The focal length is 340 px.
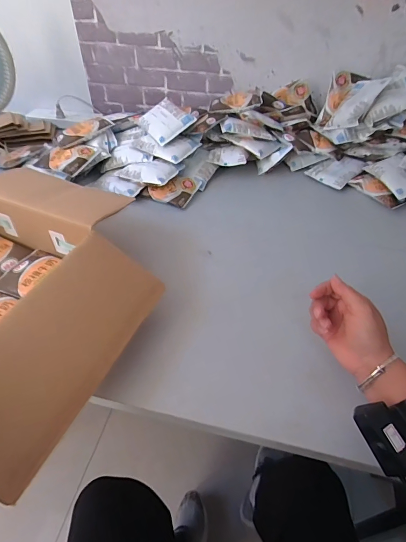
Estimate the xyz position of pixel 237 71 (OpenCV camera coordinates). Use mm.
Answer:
(87, -507, 874)

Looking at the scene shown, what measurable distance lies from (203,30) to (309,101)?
0.309 m

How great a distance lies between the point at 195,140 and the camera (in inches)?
31.28

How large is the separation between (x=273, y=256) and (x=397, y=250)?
0.963ft

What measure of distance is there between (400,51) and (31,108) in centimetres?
100.7

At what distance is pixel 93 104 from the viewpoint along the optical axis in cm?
101.0

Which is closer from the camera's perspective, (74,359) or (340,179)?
(74,359)

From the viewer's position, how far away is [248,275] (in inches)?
22.62

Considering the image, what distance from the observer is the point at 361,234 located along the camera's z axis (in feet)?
2.476

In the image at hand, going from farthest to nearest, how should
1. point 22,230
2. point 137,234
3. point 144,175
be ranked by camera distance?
point 144,175, point 137,234, point 22,230

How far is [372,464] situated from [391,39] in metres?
0.858

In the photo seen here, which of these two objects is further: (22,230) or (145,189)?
(145,189)

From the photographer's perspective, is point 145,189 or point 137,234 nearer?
point 137,234

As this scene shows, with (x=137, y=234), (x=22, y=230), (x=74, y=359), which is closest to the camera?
(x=74, y=359)

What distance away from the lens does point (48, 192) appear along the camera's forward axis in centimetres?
60.2

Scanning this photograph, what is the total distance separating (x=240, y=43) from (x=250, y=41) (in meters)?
0.025

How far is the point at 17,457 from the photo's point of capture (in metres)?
0.334

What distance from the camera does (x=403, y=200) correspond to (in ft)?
2.385

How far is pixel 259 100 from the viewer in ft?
2.652

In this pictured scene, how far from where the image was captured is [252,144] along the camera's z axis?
0.796 m

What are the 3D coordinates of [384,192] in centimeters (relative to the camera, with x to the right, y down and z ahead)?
(38.7, -16.8, 73.0)

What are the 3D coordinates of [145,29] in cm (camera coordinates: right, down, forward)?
(-14.3, -59.9, 85.1)

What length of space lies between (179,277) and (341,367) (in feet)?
0.969
